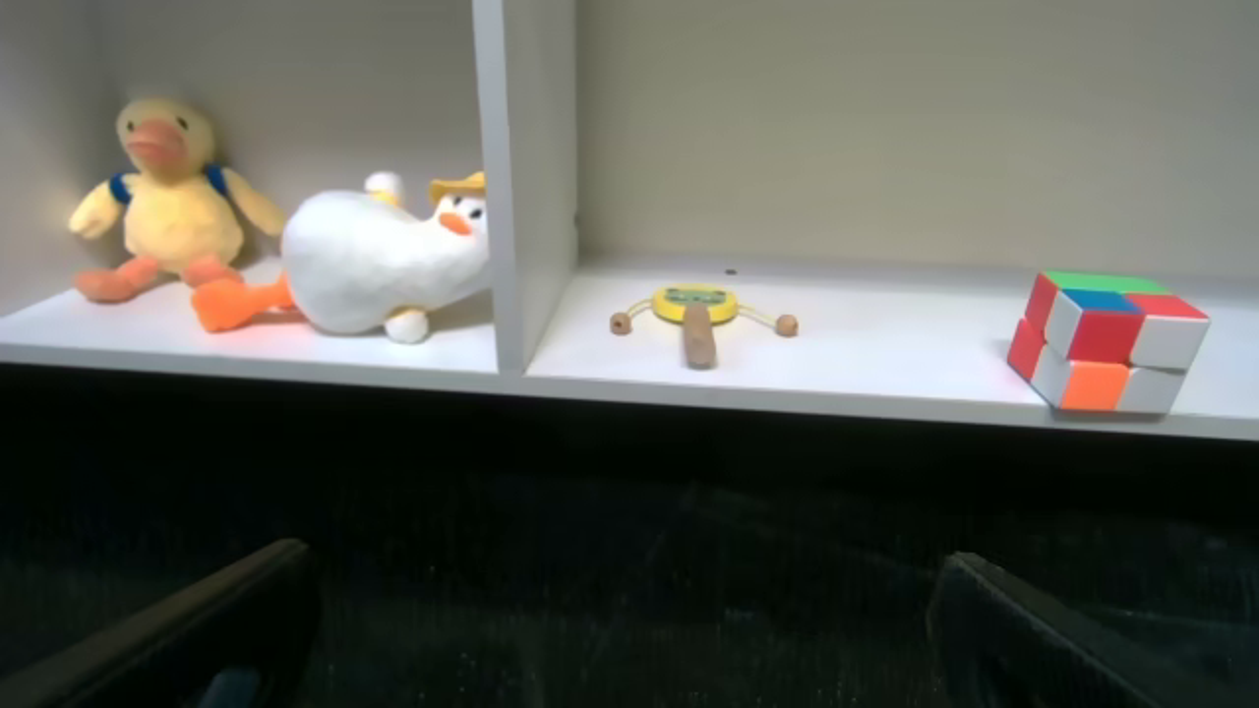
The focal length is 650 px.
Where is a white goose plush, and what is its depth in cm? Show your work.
Pixel: (374, 260)
Edges: (340, 191), (340, 331)
Apparent span = 331 - 191 = 140 px
True span ≈ 7.3 cm
Depth = focal length · true span / apparent span = 650 · 7.3 / 140 = 33.9 cm
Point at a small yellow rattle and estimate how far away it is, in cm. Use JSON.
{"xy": [693, 313], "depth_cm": 36.1}
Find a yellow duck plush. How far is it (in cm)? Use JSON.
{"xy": [170, 197], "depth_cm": 39.8}
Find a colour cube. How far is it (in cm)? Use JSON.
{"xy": [1106, 339], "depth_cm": 27.4}
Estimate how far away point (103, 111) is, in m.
0.423
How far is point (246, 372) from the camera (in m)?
0.328
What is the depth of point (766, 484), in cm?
38.4
